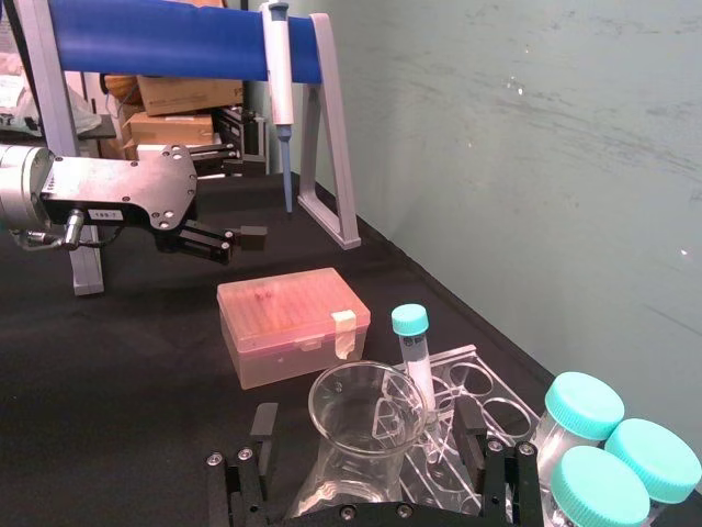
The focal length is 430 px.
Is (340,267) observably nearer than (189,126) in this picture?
Yes

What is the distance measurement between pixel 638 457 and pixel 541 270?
0.566m

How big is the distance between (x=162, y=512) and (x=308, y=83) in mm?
455

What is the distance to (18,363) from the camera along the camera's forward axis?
352 millimetres

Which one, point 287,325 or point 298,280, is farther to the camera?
point 298,280

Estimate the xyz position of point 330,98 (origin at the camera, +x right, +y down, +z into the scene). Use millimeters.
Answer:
(-22, -199, 516)

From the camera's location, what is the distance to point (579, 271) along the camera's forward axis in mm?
652

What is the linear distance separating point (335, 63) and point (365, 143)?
60.8 cm

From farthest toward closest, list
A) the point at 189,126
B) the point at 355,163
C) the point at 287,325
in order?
the point at 189,126 → the point at 355,163 → the point at 287,325

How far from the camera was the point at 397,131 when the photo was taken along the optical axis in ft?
3.199

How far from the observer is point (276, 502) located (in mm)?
275

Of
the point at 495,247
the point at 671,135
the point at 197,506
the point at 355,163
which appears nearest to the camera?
the point at 197,506

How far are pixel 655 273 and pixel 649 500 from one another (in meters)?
0.469

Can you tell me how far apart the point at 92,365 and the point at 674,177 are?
0.658 meters

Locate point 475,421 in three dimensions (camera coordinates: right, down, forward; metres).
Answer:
(0.042, 0.053, 0.145)

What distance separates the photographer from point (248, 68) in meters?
0.451

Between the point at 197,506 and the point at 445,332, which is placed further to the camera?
the point at 445,332

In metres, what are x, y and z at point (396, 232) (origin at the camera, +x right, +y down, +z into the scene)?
(0.116, -0.080, 1.060)

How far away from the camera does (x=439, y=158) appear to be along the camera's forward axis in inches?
34.48

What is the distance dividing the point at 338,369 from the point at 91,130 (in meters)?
1.152

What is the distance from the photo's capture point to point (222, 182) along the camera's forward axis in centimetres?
72.8

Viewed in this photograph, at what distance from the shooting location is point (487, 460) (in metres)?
0.129

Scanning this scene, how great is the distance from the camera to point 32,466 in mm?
280
